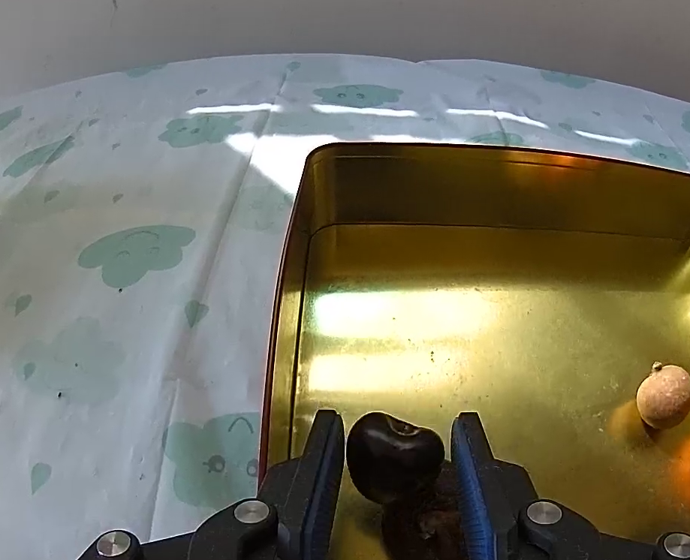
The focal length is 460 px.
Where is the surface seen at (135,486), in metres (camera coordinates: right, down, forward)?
(-0.079, 0.074, 0.145)

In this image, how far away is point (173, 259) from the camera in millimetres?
224

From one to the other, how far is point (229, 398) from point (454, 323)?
98 mm

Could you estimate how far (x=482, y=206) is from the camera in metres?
0.221

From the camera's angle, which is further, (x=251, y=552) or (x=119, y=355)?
(x=119, y=355)

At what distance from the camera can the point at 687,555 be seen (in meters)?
0.052

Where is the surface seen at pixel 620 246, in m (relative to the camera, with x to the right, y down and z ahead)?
(0.151, -0.020, 0.222)

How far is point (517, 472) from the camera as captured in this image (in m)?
0.085

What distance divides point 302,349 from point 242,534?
11.5cm

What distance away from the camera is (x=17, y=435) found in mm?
157

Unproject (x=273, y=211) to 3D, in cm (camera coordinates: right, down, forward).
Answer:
(-3.9, -3.7, 24.6)

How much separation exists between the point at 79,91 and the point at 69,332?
1.080 feet

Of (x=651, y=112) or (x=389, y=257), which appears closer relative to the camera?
(x=389, y=257)

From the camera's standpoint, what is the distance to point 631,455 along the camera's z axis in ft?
0.477

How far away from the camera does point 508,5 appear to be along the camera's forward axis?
17.52 inches

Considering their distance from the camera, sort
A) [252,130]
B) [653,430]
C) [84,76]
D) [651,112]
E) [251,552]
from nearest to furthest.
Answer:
[251,552] < [653,430] < [252,130] < [651,112] < [84,76]

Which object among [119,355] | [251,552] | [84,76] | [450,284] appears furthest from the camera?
[84,76]

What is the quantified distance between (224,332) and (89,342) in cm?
6.7

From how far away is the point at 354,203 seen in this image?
0.221 meters

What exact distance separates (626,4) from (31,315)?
64.6cm

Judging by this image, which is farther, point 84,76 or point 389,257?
point 84,76

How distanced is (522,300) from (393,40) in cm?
41.9

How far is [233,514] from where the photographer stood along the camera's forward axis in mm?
75
